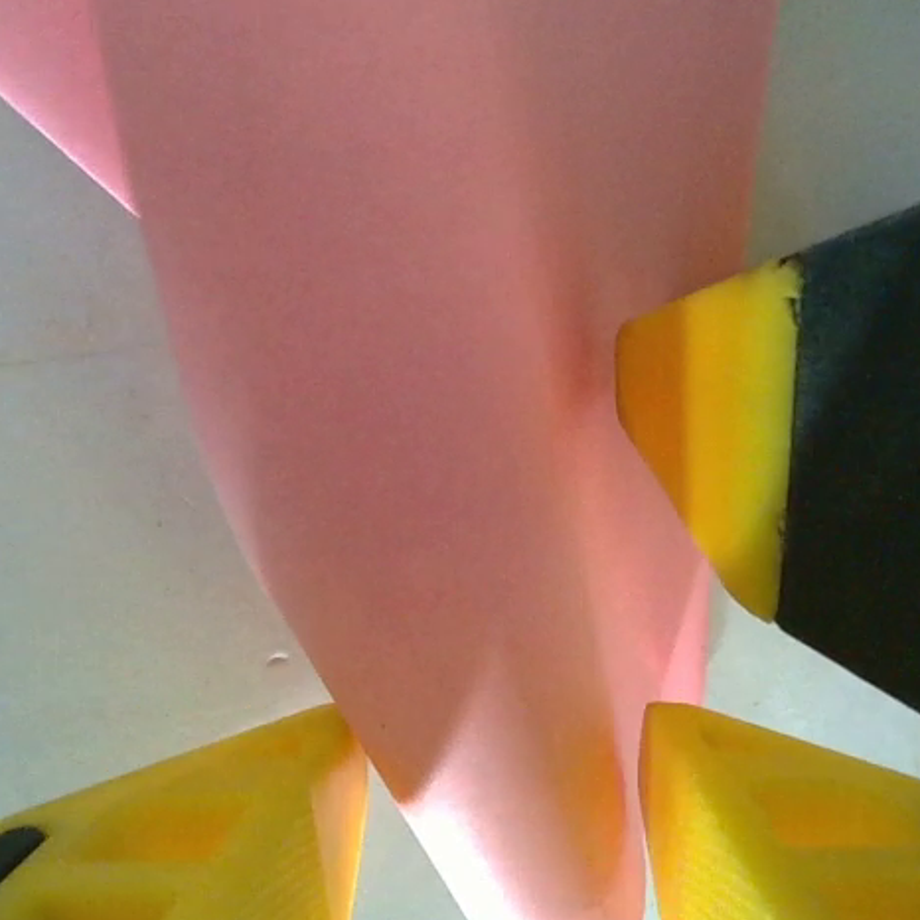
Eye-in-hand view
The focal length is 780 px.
The pink-red paper at (415, 190) is the target. How far do I shift sideways and vertically to align?
=> Approximately 10 mm to the left and 61 mm up.
what's the forward distance to the pink-red paper at (415, 190) from the fingertips along the gripper's pointing direction
=> 25 mm or so.
